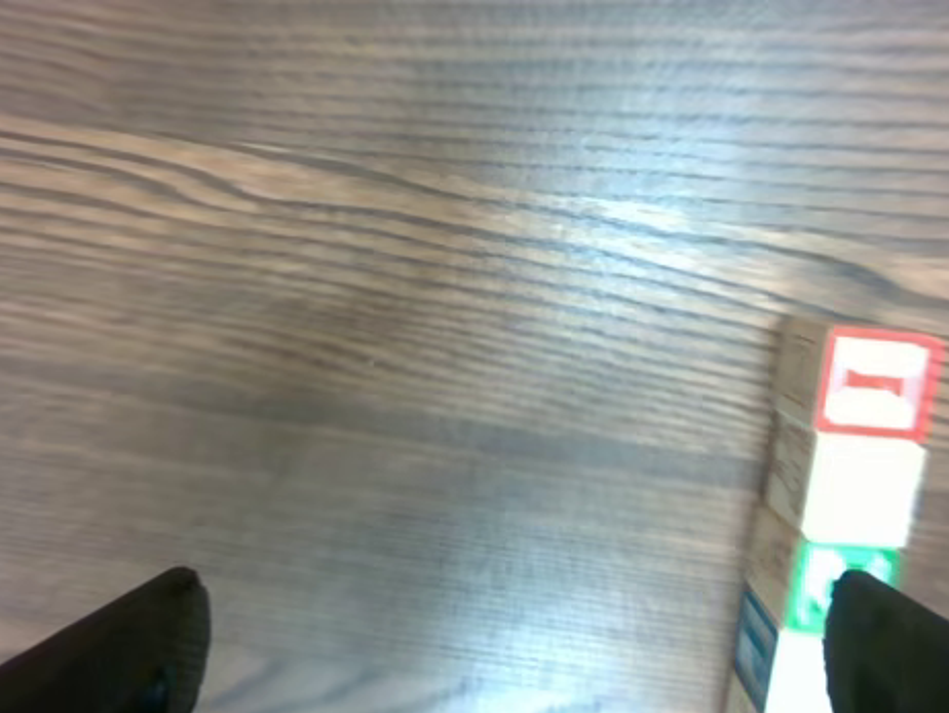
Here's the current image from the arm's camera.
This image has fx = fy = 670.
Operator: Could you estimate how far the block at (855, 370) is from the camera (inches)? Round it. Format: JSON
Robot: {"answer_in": 7}
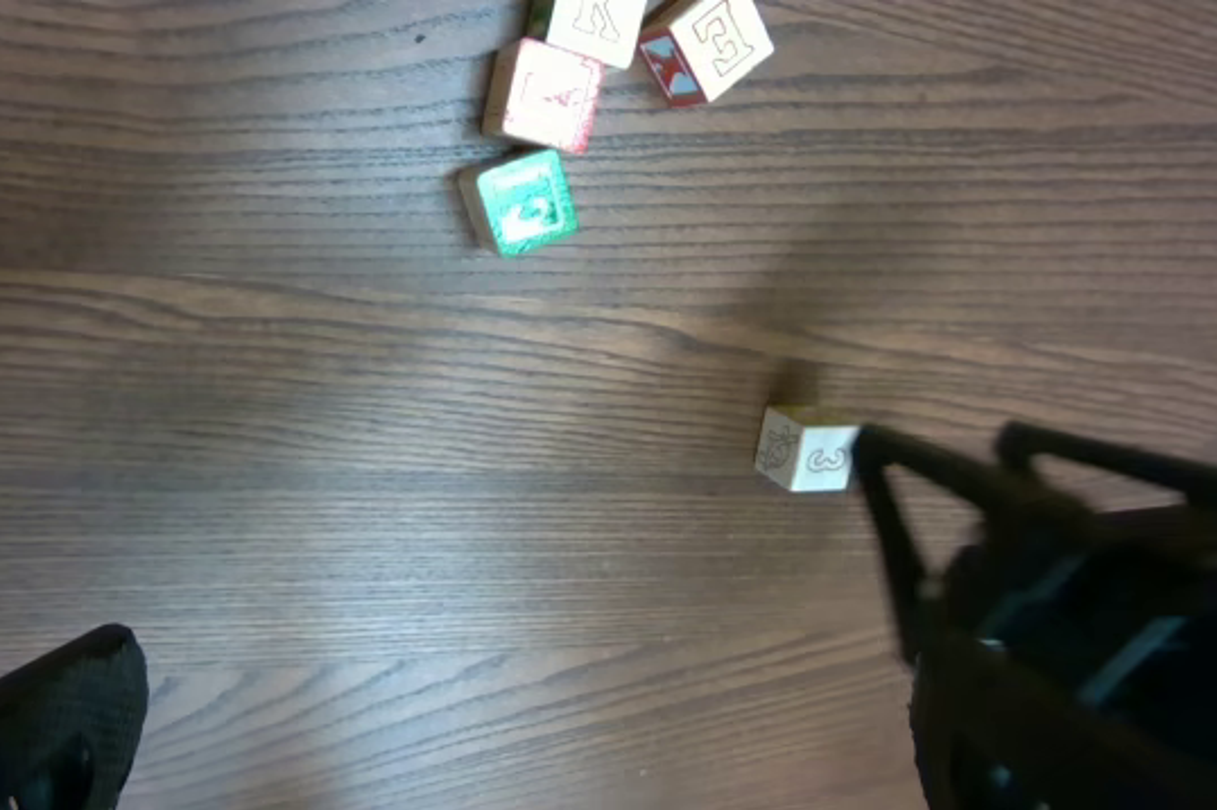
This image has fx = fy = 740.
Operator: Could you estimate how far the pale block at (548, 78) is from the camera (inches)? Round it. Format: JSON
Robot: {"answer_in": 9}
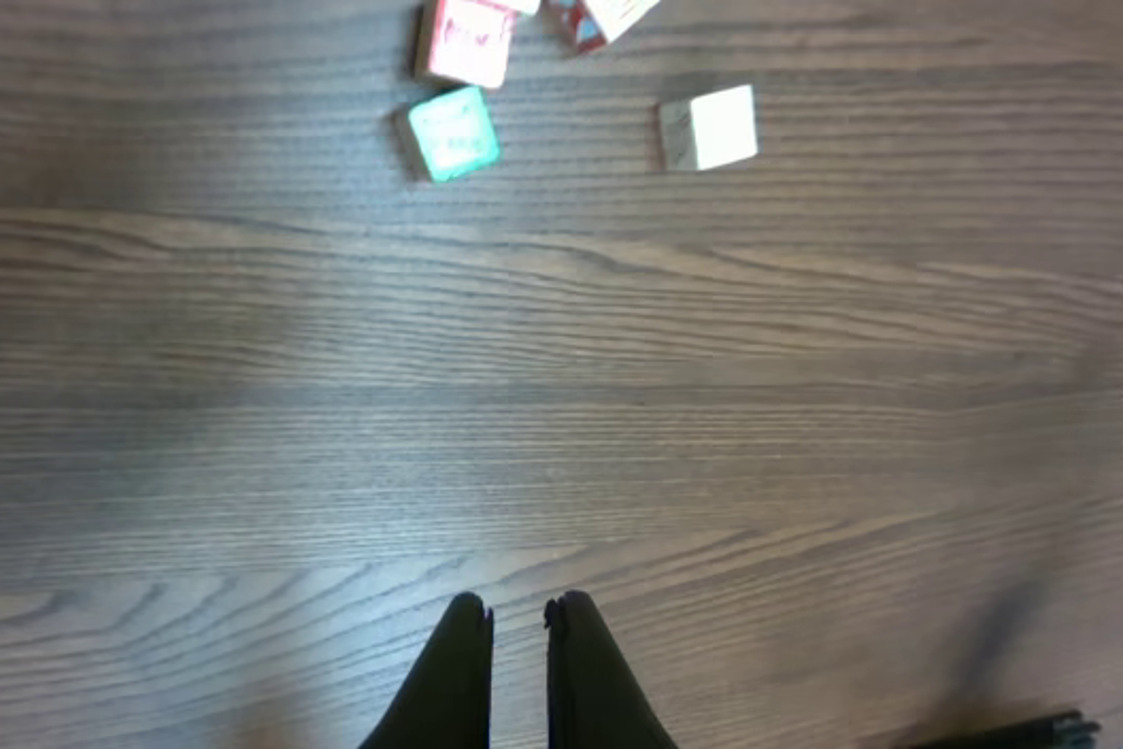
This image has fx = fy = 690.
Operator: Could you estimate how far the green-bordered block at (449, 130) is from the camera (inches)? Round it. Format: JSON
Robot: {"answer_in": 10}
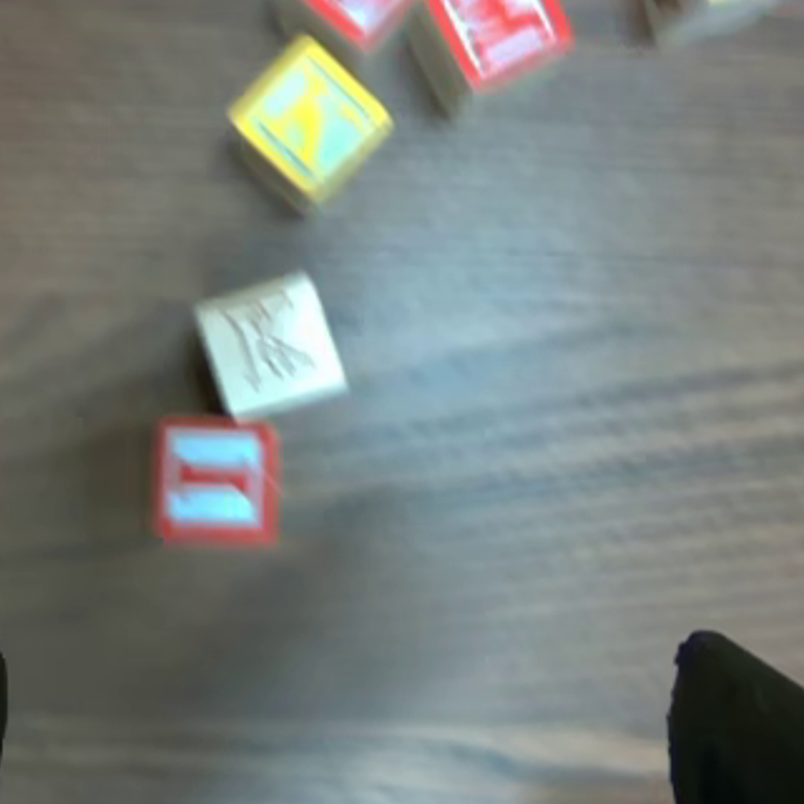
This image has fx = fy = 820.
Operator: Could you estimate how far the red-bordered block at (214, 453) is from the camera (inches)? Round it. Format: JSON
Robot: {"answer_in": 8}
